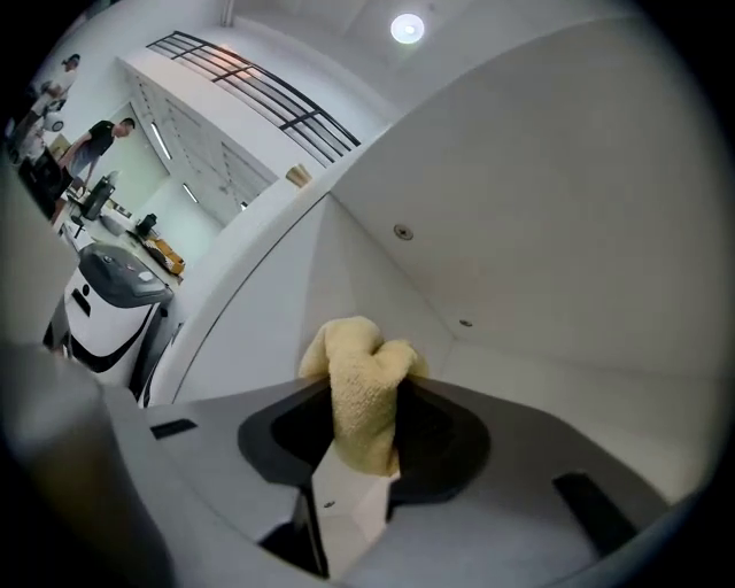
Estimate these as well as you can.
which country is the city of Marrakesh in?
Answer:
Marrakesh is in Morocco.
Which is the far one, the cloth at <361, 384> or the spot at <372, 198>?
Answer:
spot at <372, 198>
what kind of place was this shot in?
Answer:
indoor workspace with white walls and a railed upper level
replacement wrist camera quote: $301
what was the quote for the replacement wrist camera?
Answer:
The replacement wrist camera was quoted at $301.
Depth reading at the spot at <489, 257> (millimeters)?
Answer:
90
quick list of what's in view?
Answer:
gripper, yellow cloth, white panels, screws, railing, ceiling light, people, white and grey machine
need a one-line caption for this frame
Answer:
A gripper holds a pale yellow cloth beside a white panelled surface, with people and equipment in the background.
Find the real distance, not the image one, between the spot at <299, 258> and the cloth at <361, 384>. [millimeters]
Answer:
86
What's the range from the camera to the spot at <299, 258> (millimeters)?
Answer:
110
